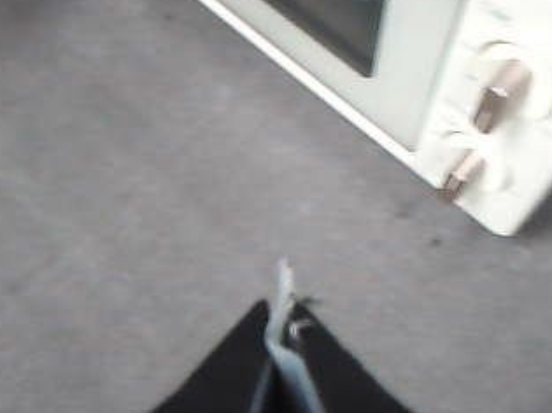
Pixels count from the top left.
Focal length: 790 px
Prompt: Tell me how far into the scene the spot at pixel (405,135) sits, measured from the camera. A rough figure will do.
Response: Looks like 16 inches.

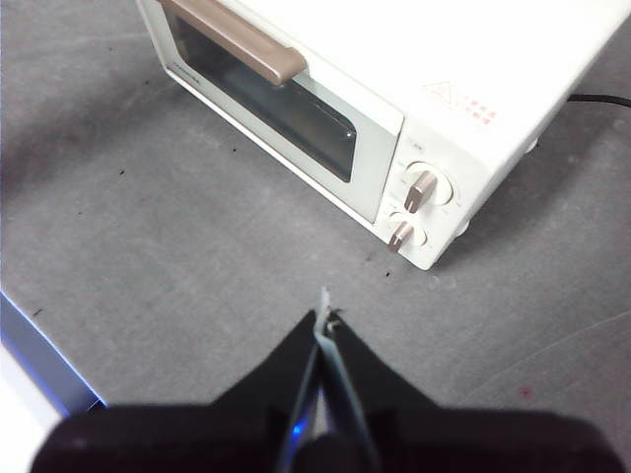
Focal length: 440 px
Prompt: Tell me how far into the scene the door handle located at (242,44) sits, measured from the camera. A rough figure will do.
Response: Looks like 12 inches.

